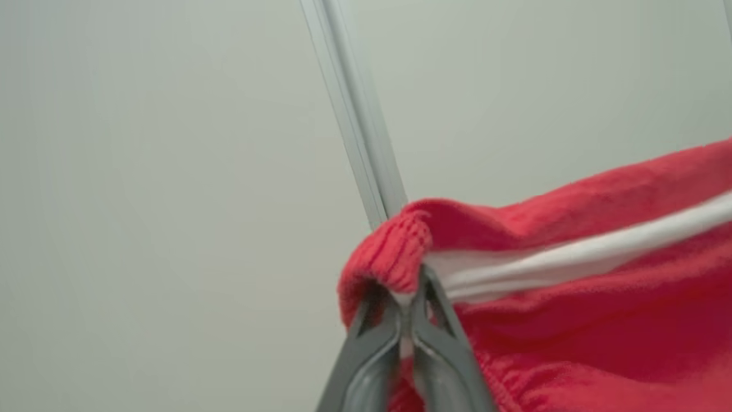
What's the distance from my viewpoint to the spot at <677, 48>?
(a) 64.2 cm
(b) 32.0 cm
(a)
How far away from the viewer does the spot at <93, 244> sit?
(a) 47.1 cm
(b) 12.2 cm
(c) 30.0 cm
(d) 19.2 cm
(a)
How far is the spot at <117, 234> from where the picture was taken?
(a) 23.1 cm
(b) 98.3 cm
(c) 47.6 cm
(c)
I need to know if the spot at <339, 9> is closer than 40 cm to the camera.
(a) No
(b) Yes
(a)
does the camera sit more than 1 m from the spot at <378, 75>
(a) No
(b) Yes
(a)
